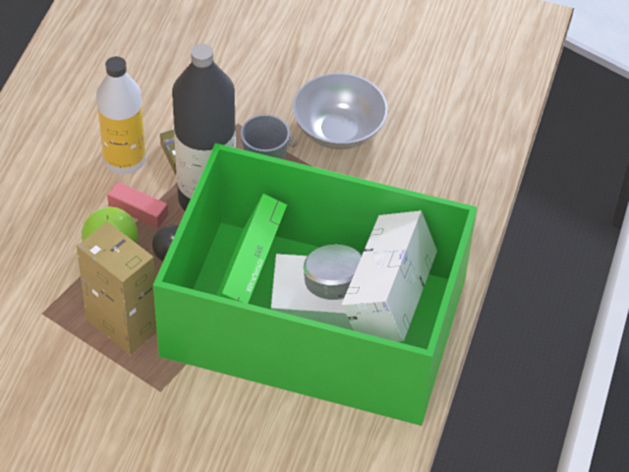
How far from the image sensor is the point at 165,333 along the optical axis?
7.621 ft

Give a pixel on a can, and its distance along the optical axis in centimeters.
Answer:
(330, 270), 231.4 centimeters

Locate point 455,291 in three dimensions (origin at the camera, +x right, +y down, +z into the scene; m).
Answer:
(0.193, 0.076, 2.319)

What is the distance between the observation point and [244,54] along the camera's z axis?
2.738 metres

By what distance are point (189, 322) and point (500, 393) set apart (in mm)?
1223

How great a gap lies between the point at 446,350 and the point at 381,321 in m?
0.188

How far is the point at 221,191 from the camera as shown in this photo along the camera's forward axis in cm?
246.1

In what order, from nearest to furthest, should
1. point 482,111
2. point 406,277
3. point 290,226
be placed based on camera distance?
point 406,277
point 290,226
point 482,111

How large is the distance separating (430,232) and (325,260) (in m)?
0.166

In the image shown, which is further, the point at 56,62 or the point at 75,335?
the point at 56,62

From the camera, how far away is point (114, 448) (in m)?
2.282

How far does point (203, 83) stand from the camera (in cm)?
232.6

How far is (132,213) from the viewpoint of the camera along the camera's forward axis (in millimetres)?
2518

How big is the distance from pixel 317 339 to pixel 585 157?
1.662 metres

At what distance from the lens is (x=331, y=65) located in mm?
2729

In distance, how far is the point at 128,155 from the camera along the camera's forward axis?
2.545m

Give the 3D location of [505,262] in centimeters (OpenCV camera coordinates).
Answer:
(40.2, 5.5, 356.5)

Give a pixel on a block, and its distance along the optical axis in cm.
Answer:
(138, 205), 250.2 cm

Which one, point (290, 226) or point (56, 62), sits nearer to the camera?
point (290, 226)
